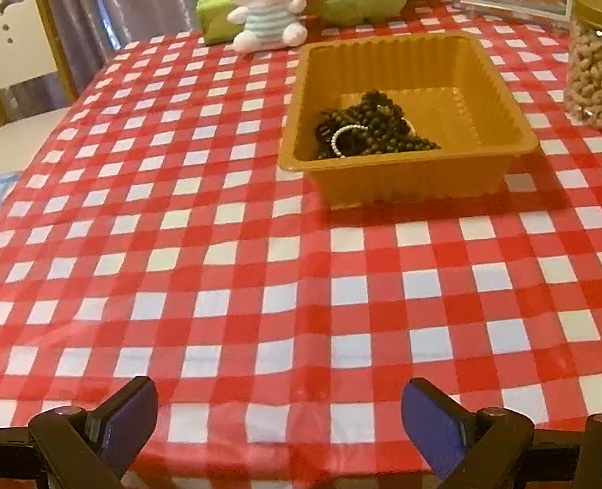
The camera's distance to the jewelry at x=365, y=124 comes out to 45 cm.
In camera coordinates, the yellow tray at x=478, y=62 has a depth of 49 cm.
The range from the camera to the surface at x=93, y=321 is 39 cm.
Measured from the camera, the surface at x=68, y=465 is 7 cm away.
